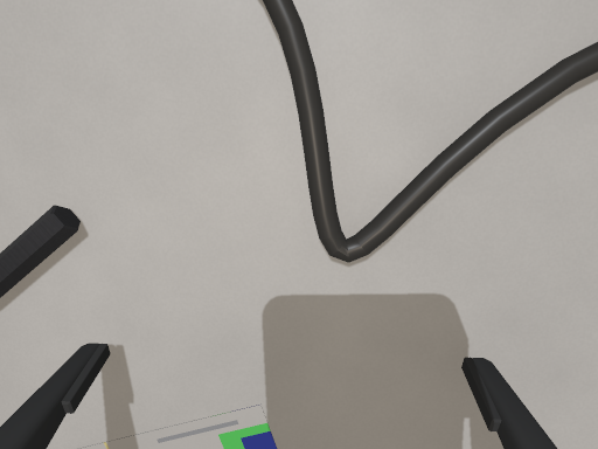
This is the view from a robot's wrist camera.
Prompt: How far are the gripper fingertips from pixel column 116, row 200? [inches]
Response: Approximately 2.4 in.

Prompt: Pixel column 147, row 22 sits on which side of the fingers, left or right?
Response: Looks like left.

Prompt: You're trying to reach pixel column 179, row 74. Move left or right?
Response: Easy: left.

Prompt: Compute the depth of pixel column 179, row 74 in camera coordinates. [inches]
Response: Roughly 3.8 in from the viewpoint.

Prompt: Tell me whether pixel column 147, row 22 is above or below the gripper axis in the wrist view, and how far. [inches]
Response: Should be 3.2 in up.

